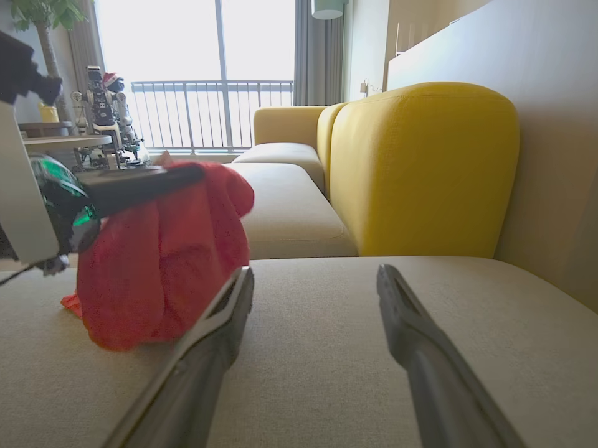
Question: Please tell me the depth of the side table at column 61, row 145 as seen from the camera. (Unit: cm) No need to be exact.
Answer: 196 cm.

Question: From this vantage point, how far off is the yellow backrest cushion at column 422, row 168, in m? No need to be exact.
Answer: 0.65 m.

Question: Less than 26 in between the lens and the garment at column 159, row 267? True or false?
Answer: True.

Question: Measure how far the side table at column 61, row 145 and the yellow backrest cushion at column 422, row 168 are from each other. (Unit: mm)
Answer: 2197 mm.

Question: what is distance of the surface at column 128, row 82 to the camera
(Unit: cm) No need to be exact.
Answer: 382 cm.

